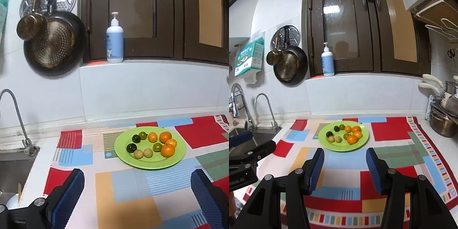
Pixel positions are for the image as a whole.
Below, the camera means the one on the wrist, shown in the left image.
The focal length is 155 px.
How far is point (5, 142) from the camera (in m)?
0.490
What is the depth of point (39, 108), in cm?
49.4
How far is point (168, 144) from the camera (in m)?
0.433
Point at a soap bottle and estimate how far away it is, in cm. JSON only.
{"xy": [114, 41], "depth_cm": 45.2}
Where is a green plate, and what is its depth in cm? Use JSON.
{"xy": [154, 163], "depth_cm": 40.5}
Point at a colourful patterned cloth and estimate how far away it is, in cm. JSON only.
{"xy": [134, 199], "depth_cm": 31.7}
